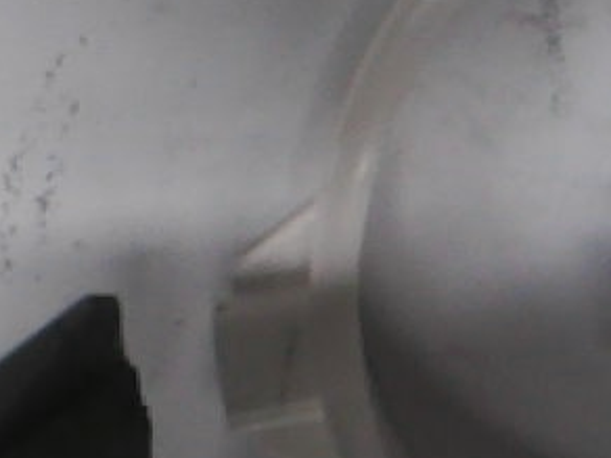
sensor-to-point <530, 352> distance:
143 millimetres
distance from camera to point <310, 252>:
137 millimetres
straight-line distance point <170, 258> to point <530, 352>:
51 millimetres
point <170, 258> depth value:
141 millimetres
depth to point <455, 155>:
138 millimetres
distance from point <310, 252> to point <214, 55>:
29 millimetres
